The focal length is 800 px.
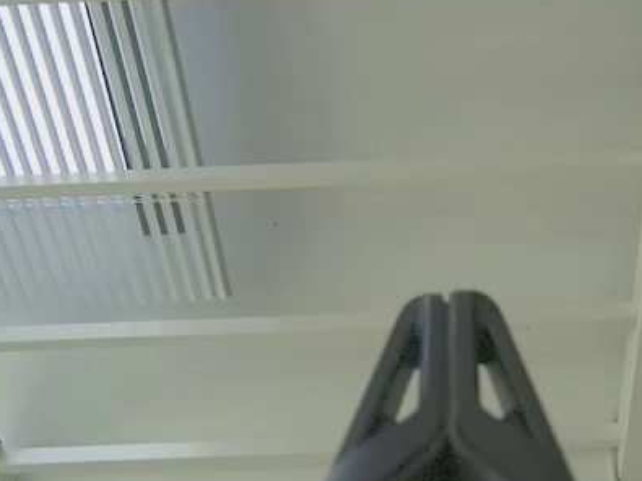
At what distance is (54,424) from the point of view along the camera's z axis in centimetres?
110.0

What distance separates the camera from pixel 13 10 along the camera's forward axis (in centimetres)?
83.1

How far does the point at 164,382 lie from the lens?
109.6 cm

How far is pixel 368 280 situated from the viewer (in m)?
1.103

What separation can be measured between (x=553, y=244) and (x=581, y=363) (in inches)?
6.43

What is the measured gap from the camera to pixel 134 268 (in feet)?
3.489

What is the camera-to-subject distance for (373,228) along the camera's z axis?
107.0 cm

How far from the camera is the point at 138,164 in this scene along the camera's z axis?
3.060 feet

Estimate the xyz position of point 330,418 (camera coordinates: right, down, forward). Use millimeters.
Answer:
(17, 236, 1058)

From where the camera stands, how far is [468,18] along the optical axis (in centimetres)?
93.3

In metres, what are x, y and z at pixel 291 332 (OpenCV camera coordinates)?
(-0.030, 0.106, 0.930)

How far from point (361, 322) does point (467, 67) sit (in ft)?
1.104

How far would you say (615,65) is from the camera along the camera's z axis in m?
0.939

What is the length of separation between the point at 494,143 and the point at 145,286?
0.491m

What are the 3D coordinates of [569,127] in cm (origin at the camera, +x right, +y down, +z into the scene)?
(31.7, -14.4, 98.2)
